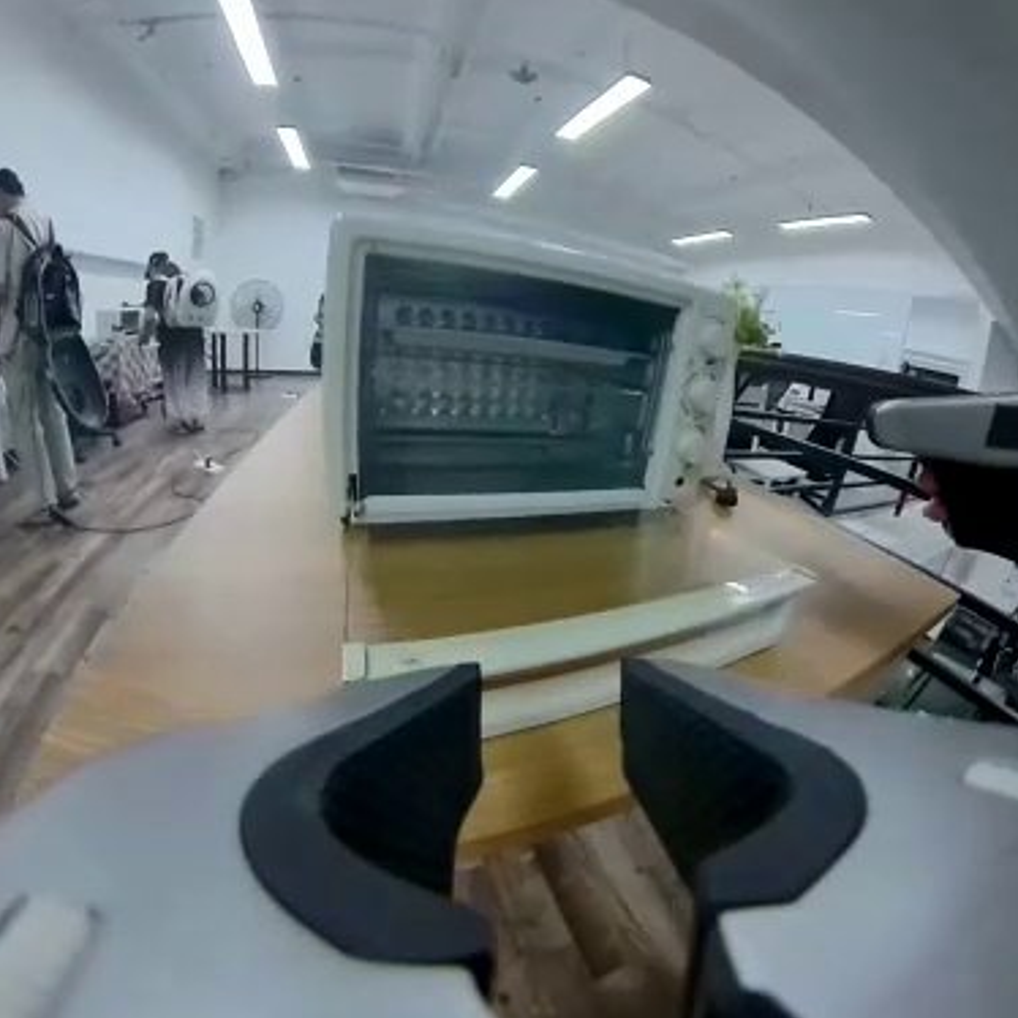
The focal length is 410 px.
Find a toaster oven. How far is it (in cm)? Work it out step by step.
Location: (523, 382)
Opposite edges: (520, 517), (533, 253)
Apparent size = √((533 − 520)² + (517 − 253)²) = 264 px
Physical size ≈ 25.2 cm
Distance from the camera = focal length × physical size ÷ apparent size = 410 × 25.2 ÷ 264 = 39.1 cm
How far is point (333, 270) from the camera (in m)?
0.269
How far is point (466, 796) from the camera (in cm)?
9.7
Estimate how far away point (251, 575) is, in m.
0.268
